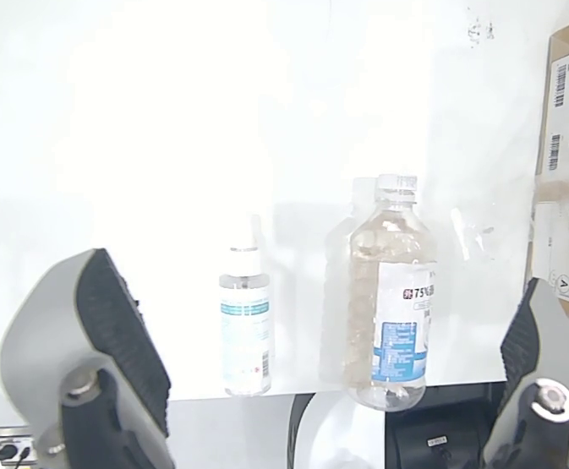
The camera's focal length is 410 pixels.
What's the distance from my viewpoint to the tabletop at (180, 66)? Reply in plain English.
The camera is 315 mm from the tabletop at (180, 66).
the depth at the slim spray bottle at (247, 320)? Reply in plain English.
Somewhere near 304 mm.
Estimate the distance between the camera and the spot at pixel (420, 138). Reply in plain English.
334 mm, roughly.
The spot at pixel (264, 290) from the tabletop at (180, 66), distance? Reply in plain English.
Estimated: 179 mm.
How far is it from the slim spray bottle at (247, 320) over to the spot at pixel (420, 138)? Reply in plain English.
Just about 205 mm.
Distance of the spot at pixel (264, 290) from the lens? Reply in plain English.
Around 310 mm.
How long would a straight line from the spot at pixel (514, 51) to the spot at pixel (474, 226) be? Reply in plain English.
That's roughly 153 mm.
